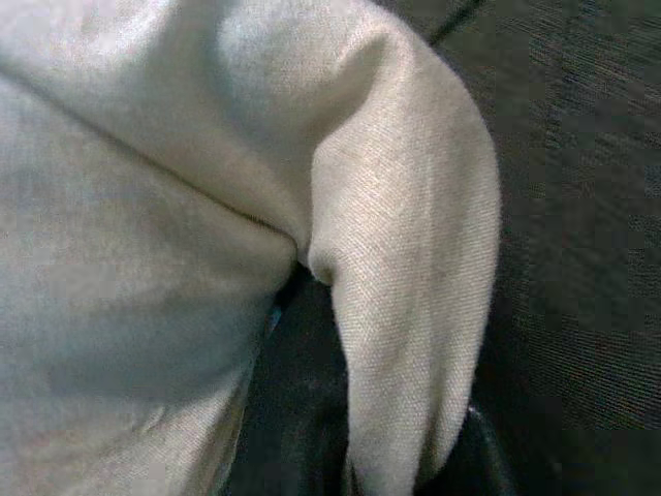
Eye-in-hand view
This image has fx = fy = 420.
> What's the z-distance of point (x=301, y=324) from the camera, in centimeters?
6cm.
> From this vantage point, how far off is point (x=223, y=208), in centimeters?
7cm.
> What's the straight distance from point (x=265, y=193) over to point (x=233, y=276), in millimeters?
15mm.
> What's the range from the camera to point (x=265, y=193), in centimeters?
7cm.
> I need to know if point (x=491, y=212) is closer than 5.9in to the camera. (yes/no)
Yes.
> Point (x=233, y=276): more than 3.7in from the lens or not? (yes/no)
No.
